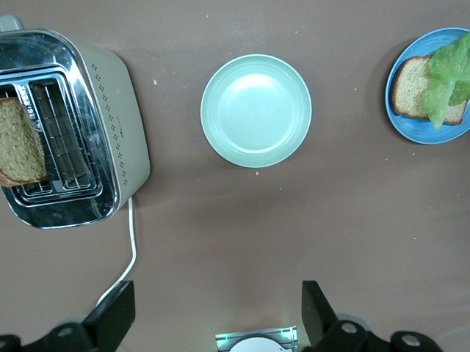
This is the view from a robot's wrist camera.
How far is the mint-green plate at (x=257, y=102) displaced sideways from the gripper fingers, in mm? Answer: 46 millimeters to the right
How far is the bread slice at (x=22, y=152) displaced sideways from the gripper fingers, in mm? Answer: 261 millimeters to the left
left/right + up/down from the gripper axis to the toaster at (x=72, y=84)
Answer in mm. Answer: 188 millimeters to the left / 160 millimeters up
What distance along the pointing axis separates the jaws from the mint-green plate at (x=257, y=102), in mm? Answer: 371 millimeters
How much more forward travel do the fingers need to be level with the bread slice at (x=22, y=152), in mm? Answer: 199 millimeters
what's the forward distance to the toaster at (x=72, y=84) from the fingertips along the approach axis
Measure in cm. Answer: 18.9 centimeters
